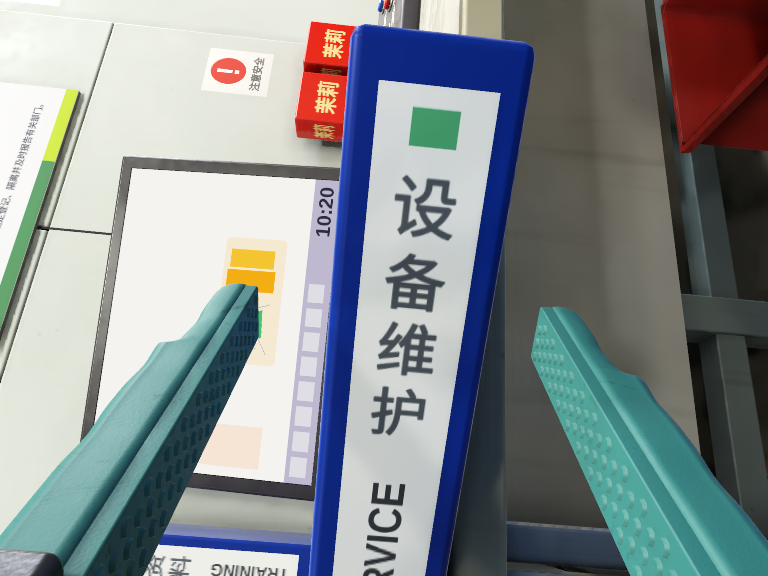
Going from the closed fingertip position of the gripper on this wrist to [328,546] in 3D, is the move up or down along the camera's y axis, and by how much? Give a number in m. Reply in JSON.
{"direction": "down", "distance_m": 0.089}

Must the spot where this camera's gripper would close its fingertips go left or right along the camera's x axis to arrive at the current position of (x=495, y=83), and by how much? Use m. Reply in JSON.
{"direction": "right", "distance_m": 0.029}

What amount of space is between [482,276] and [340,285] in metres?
0.046

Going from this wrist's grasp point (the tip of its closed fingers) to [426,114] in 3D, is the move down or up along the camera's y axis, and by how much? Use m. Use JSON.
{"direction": "up", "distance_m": 0.062}

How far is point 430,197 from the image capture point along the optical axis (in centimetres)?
17.8

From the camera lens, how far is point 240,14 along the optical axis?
1.158 metres

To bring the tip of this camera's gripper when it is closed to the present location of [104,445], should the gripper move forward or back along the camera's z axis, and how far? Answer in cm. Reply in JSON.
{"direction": "back", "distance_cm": 7.4}

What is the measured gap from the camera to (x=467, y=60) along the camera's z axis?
6.53 inches

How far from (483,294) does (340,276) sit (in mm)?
47

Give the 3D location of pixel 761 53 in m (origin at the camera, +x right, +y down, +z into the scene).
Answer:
(0.662, -0.411, 1.001)

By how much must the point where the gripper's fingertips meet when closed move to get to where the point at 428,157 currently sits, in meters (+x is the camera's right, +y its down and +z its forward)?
(0.010, -0.050, 0.006)

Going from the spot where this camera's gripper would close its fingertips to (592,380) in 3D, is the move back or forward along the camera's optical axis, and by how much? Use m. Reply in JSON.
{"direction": "back", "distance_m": 0.041}

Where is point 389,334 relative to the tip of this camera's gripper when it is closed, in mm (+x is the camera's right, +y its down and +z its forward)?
(-2, 6, 24)

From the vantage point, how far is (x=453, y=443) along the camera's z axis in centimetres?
20.6

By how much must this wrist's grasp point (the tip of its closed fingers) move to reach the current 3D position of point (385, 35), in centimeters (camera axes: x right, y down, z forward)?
(-0.3, -8.2, -0.4)

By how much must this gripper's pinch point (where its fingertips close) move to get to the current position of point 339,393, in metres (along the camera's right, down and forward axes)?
(-0.019, 0.027, 0.031)

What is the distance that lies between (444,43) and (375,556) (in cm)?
18.4

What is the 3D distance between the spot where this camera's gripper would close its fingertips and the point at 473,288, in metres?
0.034

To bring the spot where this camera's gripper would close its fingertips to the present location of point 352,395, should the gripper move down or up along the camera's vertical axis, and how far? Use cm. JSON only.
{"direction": "down", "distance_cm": 2.7}

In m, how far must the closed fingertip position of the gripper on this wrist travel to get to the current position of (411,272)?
0.023
